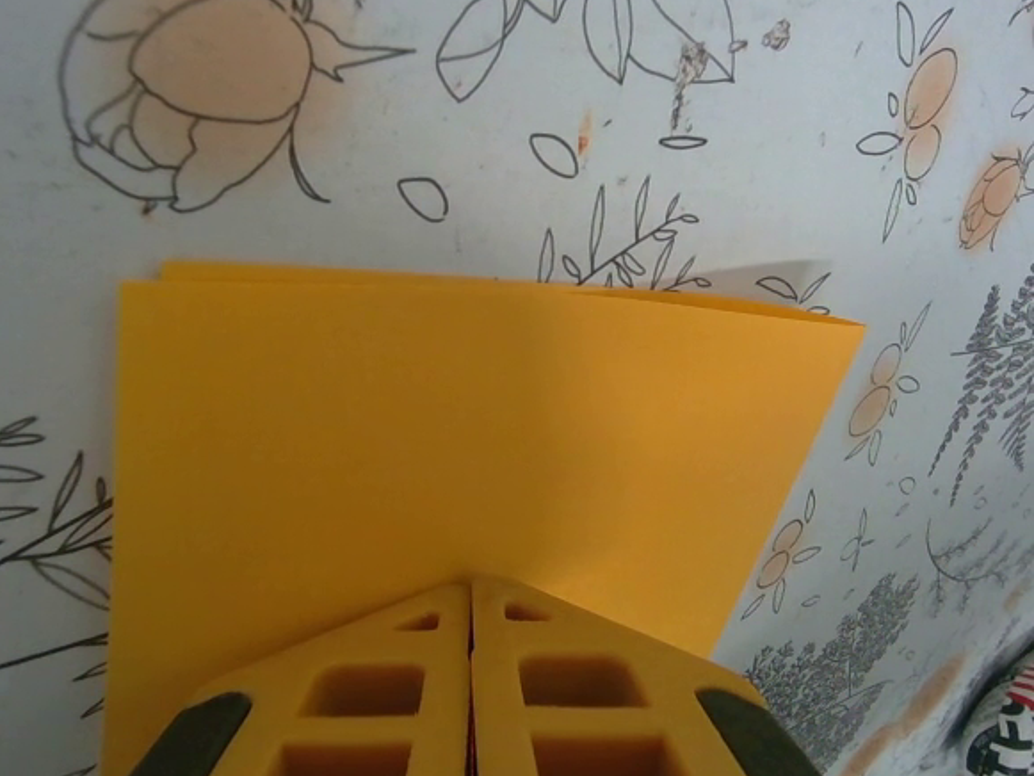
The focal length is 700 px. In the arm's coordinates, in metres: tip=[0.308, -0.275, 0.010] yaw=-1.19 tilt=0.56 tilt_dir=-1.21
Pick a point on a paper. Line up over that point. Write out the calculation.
Paper: pixel (351, 444)
Where the gripper would land: (466, 610)
Gap right in the picture ≈ -0.014 m
Gap up in the picture ≈ 0.034 m
Picture right, in the arm's axes = (cos(yaw), sin(yaw)) = (cos(-1.19), sin(-1.19)) = (0.372, -0.928)
Picture up, in the arm's axes = (-sin(yaw), cos(yaw)) = (0.928, 0.372)
Move = gap right × picture right + gap up × picture up = -0.014 × (0.372, -0.928) + 0.034 × (0.928, 0.372) = (0.026, 0.026) m
New position = tip + move = (0.308, -0.275) + (0.026, 0.026) = (0.334, -0.249) m
Length of the move = √(0.026² + 0.026²) = 0.037 m
Already lined up (within 0.02 m)? 0.037 ≥ 0.02, so no
